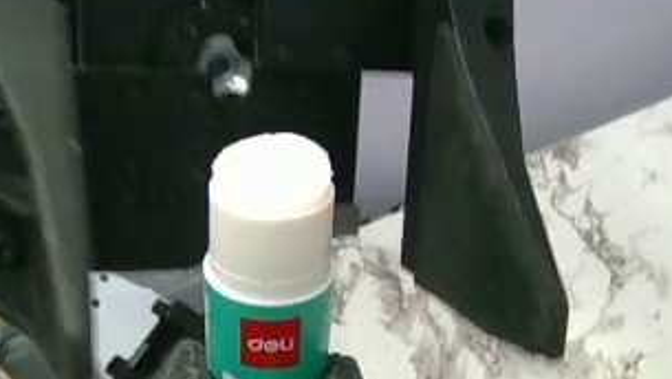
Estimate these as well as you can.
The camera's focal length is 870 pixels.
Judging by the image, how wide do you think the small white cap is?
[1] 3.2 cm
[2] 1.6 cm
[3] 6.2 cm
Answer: [2]
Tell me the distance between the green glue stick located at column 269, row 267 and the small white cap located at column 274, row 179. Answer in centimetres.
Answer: 1.2 cm
